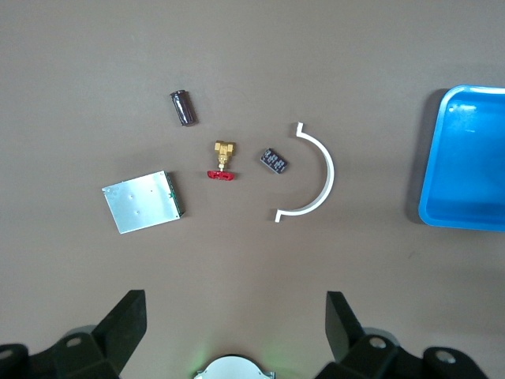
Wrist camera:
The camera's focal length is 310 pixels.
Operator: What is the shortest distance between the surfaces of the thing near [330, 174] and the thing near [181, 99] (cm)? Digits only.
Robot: 18.8
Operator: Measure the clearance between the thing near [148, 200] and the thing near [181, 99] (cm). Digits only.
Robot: 9.3
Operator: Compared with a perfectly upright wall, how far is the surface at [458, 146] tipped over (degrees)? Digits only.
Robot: 90
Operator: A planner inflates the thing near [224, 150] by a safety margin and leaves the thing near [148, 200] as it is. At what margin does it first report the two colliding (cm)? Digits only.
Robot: 9.4
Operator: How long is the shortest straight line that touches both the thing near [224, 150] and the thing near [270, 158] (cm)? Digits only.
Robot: 5.4
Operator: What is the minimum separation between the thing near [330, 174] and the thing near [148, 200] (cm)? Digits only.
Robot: 18.4
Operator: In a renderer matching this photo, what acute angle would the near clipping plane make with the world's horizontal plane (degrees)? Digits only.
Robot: 13
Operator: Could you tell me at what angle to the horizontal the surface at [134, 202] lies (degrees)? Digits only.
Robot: 0
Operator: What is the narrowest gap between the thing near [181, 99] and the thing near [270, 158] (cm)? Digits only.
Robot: 13.9
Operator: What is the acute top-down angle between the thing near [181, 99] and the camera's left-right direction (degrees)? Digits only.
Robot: 71
